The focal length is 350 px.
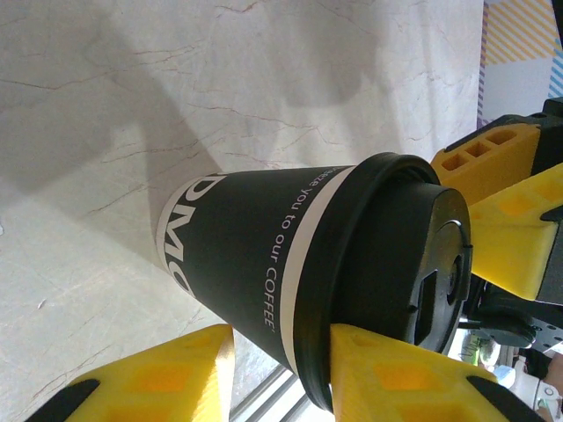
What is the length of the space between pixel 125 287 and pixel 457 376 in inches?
5.60

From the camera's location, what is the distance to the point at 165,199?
0.168 m

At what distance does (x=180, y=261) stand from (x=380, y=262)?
91mm

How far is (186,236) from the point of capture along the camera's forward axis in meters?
0.144

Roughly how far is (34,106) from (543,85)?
653 mm

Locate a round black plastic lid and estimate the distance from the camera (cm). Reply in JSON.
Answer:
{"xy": [413, 265], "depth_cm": 8.7}

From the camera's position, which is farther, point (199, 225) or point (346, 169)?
point (199, 225)

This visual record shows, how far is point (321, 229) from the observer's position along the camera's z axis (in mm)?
93

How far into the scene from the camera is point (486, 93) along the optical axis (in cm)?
57.3

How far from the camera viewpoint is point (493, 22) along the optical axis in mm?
534

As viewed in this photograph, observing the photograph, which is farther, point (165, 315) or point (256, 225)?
point (165, 315)

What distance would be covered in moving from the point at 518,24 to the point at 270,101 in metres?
0.526

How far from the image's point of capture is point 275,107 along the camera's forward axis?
213mm

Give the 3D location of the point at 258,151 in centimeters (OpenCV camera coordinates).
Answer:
(-1.1, -3.6, 20.8)

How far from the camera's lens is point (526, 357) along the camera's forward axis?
39.91 inches

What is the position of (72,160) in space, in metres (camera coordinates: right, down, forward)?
(-0.081, -0.021, 0.137)

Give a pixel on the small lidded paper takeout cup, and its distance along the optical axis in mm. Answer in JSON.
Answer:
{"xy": [245, 254], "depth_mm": 112}

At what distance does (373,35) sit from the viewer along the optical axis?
281 mm

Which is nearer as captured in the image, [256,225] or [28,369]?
[256,225]
